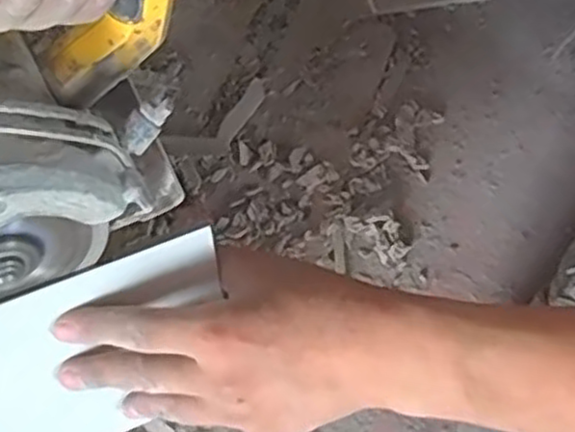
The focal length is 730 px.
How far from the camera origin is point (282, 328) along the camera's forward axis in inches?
13.48

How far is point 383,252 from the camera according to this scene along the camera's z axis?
0.503m

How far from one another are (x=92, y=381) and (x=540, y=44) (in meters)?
0.440

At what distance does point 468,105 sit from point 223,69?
183mm

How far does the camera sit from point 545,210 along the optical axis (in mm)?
543

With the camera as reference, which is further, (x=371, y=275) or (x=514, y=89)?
(x=514, y=89)

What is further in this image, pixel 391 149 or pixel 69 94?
pixel 391 149

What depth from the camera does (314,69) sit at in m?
0.560

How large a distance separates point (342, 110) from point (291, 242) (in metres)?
0.115

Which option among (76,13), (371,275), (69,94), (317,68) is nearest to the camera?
(76,13)

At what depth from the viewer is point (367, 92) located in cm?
55.7

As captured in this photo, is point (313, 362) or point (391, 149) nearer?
point (313, 362)

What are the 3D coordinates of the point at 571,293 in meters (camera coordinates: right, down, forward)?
(0.158, 0.043, 0.453)

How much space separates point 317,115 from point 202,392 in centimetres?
25.5

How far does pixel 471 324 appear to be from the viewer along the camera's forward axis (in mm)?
340

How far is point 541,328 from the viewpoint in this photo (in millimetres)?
332

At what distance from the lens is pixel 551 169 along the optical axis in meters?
0.559

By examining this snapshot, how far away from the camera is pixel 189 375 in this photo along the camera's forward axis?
348 millimetres

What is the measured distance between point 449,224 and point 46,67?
30.9cm

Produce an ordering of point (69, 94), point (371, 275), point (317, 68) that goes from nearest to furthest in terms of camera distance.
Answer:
1. point (69, 94)
2. point (371, 275)
3. point (317, 68)

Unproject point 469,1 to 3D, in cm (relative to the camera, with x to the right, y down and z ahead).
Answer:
(14.4, -17.4, 61.3)

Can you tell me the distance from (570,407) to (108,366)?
0.206 metres

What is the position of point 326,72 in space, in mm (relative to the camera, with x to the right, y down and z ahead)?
(28, -109, 560)
